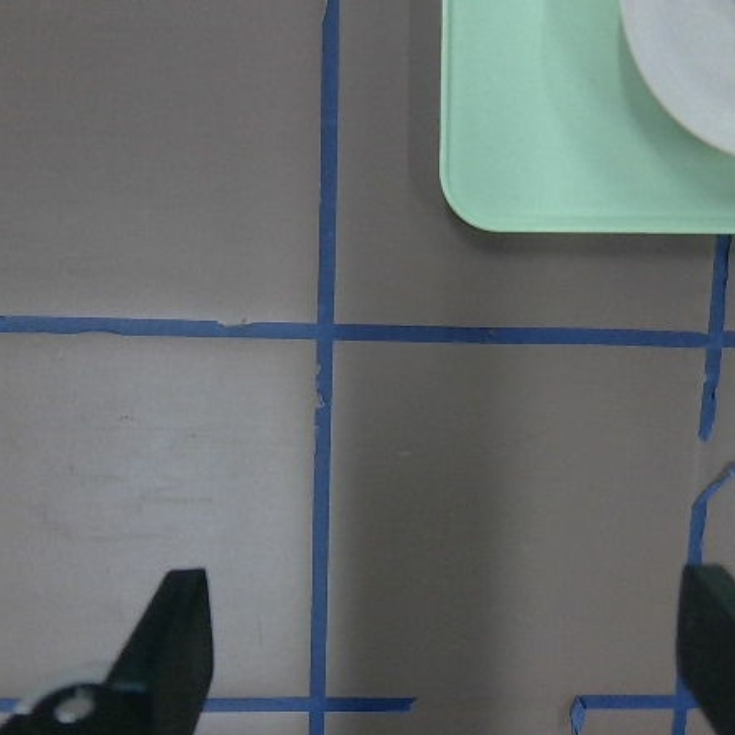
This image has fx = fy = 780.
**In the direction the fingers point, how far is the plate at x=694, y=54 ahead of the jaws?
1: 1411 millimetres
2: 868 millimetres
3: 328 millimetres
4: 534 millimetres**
3

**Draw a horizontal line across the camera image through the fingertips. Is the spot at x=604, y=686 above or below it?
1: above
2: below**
2

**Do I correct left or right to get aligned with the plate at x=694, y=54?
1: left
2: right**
2

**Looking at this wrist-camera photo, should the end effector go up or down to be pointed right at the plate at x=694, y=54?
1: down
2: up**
2

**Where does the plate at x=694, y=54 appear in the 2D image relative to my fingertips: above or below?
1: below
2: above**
2

